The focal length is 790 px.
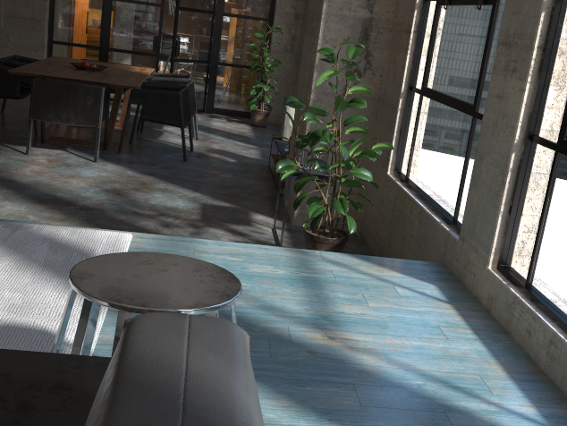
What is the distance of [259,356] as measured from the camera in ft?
9.34

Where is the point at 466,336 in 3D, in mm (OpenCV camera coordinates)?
(768, 520, 3306)

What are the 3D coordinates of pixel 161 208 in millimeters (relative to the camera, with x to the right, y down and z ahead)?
(-1004, -39, 6540)

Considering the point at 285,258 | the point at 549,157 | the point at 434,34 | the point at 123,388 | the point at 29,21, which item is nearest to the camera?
the point at 123,388

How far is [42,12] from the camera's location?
12.0 meters

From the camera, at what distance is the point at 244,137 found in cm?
1083

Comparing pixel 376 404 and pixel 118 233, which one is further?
pixel 118 233

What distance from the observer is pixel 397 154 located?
5.86 m

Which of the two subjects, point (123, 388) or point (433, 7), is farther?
point (433, 7)

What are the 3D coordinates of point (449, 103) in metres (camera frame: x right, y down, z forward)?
(1.00, -0.66, 4.81)

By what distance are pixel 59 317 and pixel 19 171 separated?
4.54 meters

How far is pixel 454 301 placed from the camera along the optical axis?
3745 millimetres

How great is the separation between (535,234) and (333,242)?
6.73 ft

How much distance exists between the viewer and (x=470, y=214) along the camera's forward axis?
405cm

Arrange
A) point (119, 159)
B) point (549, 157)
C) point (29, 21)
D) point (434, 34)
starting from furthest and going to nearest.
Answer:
point (29, 21) > point (119, 159) > point (434, 34) > point (549, 157)

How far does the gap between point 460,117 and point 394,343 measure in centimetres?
191

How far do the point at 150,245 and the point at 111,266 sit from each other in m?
1.85

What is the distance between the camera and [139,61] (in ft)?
41.1

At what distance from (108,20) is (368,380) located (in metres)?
10.6

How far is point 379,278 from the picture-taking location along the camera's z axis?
3.93m

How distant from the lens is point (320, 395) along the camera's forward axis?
2.61 metres

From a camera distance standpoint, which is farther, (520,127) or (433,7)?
(433,7)

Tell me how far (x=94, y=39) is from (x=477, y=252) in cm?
975
